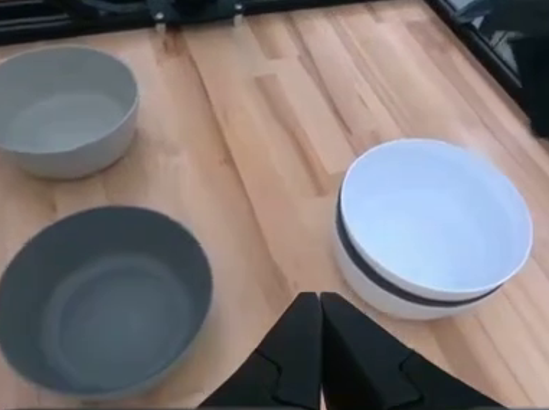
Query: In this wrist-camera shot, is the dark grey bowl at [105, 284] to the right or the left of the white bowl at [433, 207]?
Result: left
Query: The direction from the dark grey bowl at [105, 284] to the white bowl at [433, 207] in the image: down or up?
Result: up
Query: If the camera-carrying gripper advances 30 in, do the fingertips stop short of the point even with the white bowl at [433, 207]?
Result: nope
